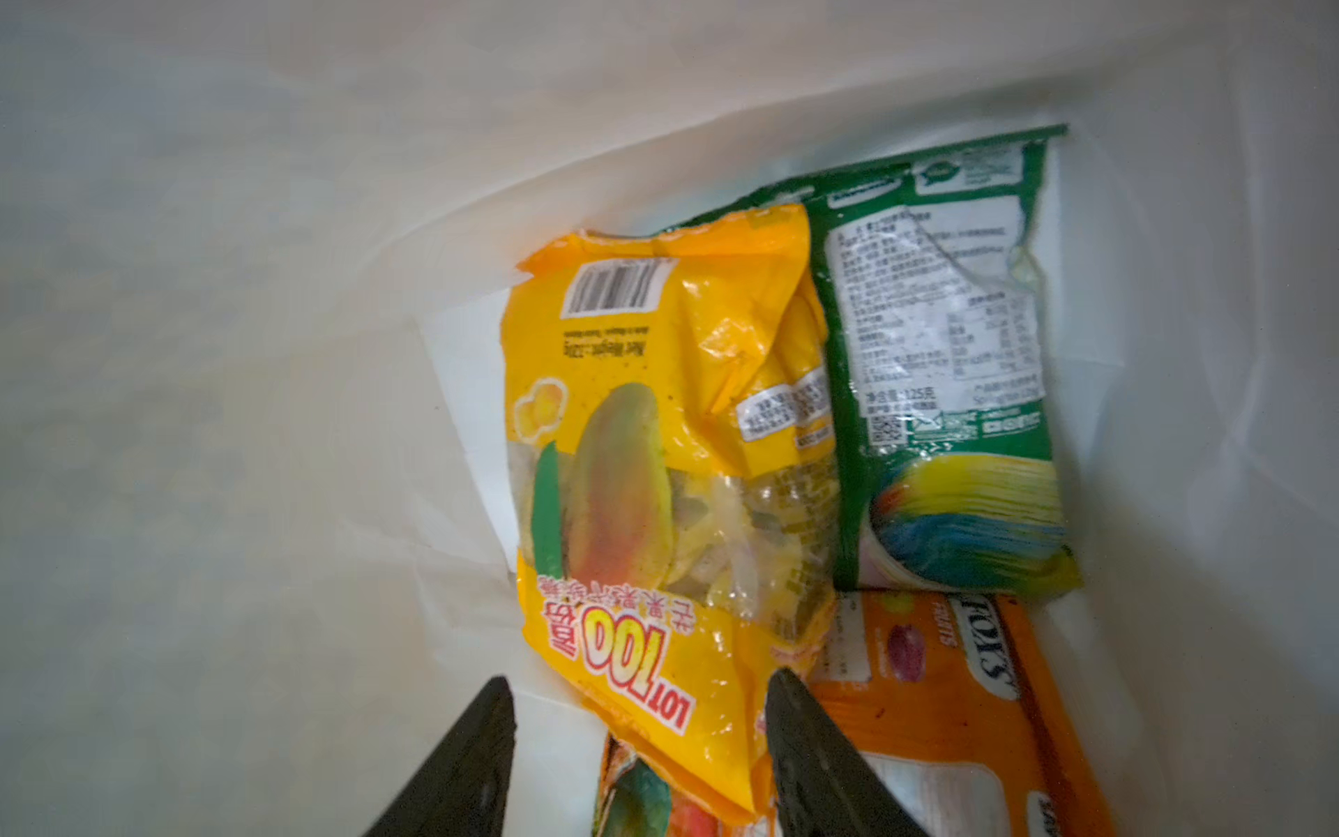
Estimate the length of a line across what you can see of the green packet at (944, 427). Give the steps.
True size ≈ 13.7 cm
Edge pixels: (892, 158), (976, 592)
Size in pixels = √((976 - 892)² + (592 - 158)²) = 442 px
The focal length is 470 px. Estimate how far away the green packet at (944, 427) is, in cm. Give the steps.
Distance from the camera = focal length · true size / size in pixels = 470 · 13.7 / 442 = 14.6 cm
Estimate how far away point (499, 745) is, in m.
0.085
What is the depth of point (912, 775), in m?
0.131
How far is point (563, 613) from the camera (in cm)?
18.6
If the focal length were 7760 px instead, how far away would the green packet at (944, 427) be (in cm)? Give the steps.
Distance from the camera = focal length · true size / size in pixels = 7760 · 13.7 / 442 = 240.5 cm
